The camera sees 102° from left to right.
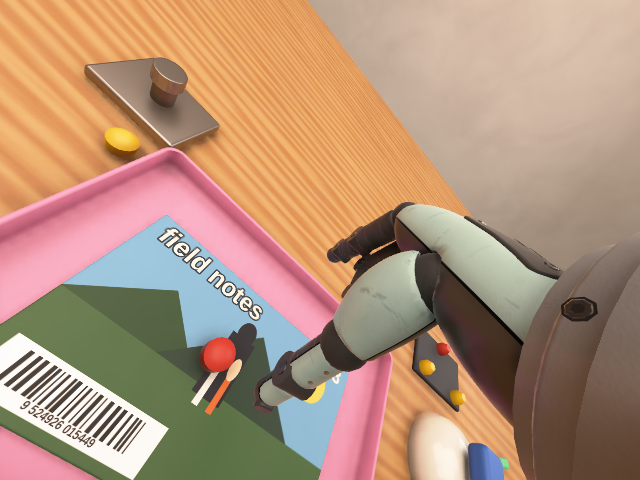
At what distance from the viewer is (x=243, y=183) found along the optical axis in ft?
1.154

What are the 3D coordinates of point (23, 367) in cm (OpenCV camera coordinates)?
(-18.6, 8.0, 16.2)

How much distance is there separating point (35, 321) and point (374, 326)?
230 millimetres

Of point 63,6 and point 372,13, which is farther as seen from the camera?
point 372,13

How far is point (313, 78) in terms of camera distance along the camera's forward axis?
25.24 inches

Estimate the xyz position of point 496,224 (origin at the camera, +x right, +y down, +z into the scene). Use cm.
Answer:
(149.8, -13.2, 219.0)

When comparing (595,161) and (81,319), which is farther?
(595,161)

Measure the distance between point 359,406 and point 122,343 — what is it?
264 millimetres

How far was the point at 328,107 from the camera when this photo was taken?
627 mm

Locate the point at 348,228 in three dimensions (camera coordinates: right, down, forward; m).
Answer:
(0.052, -0.021, 0.469)

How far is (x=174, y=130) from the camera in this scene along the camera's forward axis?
0.981 feet

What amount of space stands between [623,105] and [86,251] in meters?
2.490

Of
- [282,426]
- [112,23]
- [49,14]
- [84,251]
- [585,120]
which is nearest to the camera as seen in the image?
[84,251]

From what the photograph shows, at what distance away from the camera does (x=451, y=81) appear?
1.730 m

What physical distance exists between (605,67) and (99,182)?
2.359 meters

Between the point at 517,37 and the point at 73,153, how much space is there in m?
2.169

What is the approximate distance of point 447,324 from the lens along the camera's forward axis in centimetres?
6.3

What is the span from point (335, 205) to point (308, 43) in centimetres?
54.3

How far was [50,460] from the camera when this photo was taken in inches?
6.13

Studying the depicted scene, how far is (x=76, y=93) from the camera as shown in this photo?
259mm

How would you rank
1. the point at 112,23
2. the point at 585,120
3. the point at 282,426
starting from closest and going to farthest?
the point at 282,426, the point at 112,23, the point at 585,120

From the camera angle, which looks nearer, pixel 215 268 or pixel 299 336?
pixel 215 268

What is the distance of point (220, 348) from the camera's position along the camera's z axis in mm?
221
